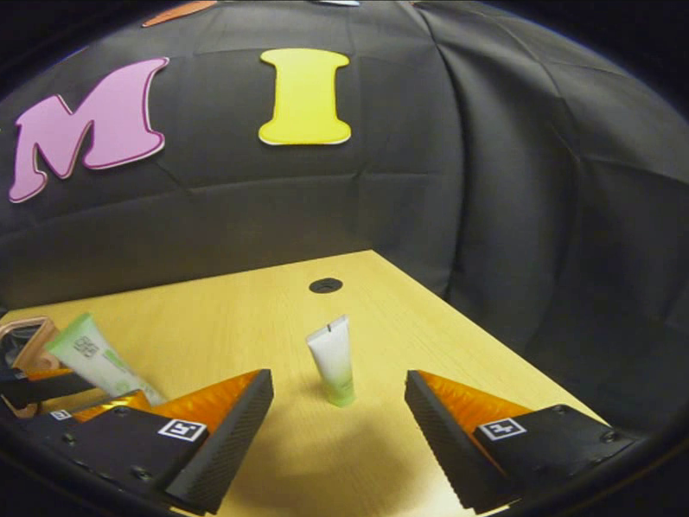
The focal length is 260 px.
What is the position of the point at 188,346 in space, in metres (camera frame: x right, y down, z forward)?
(-0.186, 0.114, 0.252)

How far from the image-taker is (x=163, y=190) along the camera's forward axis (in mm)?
338

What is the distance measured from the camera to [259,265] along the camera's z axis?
1.609 ft

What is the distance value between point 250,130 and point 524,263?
660 millimetres

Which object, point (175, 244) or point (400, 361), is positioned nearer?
point (400, 361)

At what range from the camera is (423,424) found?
0.098 metres

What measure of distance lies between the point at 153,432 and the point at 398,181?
54.1 cm

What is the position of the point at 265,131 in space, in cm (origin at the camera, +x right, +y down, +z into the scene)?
(-12.0, -23.5, 35.5)

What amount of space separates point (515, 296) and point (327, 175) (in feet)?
1.837

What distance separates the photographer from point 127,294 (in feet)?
1.255

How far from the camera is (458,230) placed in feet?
2.080

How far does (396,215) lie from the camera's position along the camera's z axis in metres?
0.542

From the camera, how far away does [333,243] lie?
52.5 cm

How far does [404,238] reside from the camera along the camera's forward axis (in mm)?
583

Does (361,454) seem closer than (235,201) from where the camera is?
Yes

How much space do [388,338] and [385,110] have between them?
0.439 meters

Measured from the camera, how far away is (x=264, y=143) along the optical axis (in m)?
0.369

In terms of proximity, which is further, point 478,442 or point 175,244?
point 175,244

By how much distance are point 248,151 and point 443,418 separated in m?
0.438

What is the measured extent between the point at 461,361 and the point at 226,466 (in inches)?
9.75

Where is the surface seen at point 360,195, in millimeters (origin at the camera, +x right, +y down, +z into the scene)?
(32, -136, 487)

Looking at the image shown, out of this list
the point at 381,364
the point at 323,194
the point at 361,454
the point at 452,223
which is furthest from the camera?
the point at 452,223

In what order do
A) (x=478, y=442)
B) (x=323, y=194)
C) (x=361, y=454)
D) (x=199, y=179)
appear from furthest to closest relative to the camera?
(x=323, y=194) > (x=199, y=179) > (x=361, y=454) > (x=478, y=442)
